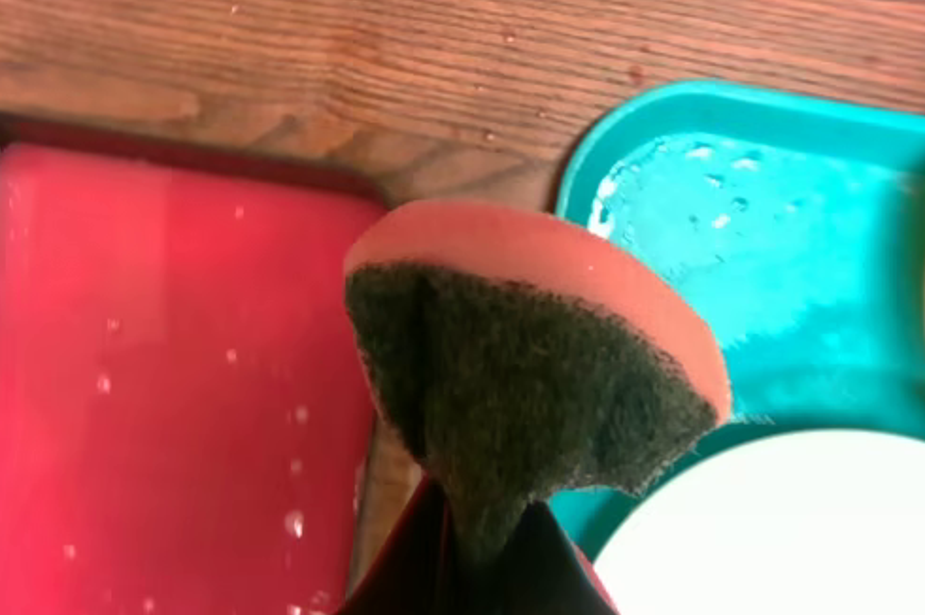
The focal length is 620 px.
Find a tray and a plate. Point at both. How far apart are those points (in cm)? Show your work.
Tray: pixel (769, 193), depth ≈ 22.4 cm
Plate: pixel (833, 525), depth ≈ 22.5 cm
Gap in the image plane ≈ 12.5 cm
Depth gap = 22.5 − 22.4 = 0.1 cm
Distance = √(gap in the image plane² + depth gap²) = √(12.5² + 0.1²) = 12.5 cm
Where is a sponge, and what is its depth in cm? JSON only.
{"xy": [542, 357], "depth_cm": 7.7}
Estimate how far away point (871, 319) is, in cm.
22.3
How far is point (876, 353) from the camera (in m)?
0.22
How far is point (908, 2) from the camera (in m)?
0.22
